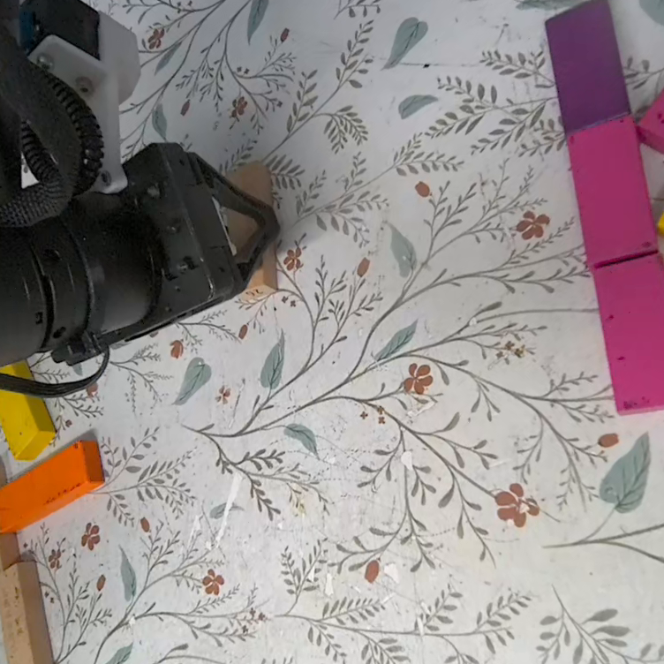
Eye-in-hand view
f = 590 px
- length the slanted pink block at x=618, y=223 please
In centimeters, please. Digits only.
= 6.1
- how long is the purple block at x=583, y=28
In centimeters, please. Digits only.
= 5.7
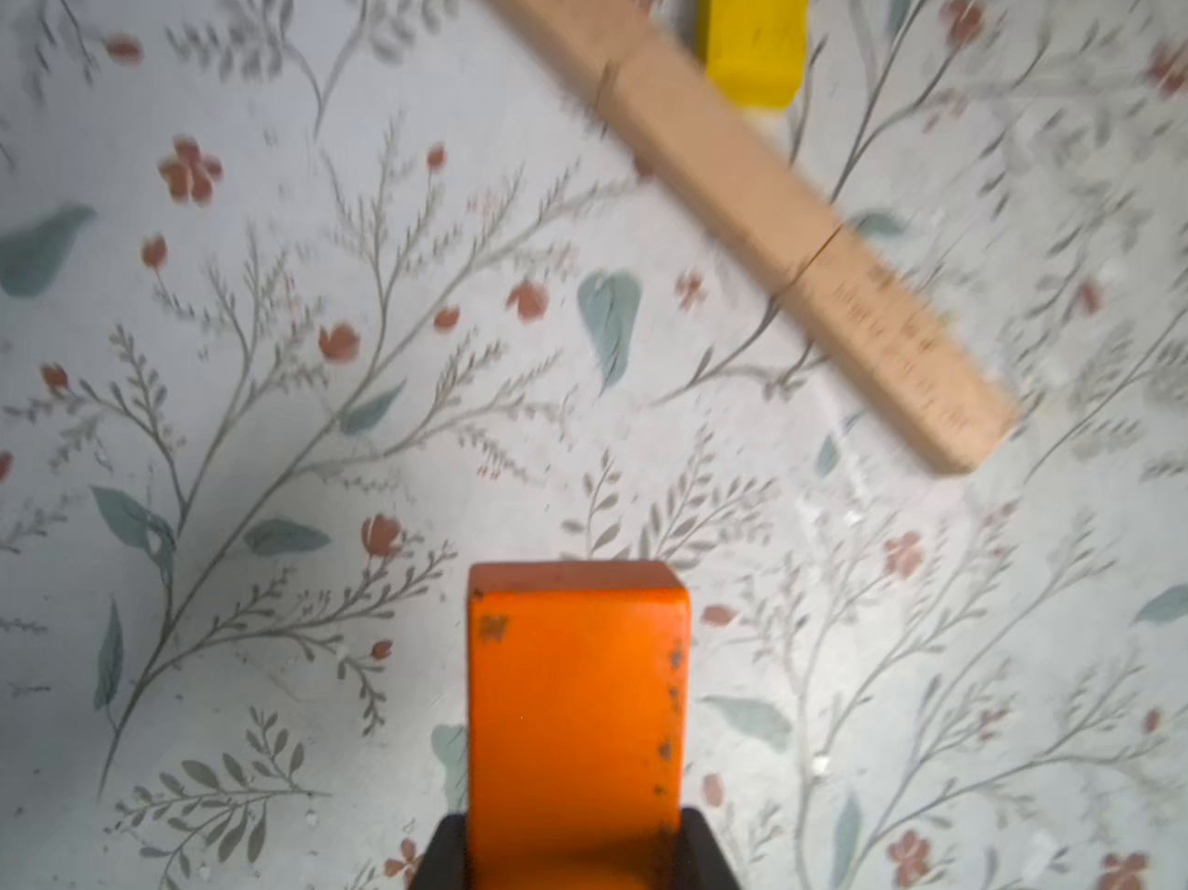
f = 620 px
- length the tan block at x=857, y=311 please
In centimeters, please. Digits only.
= 7.3
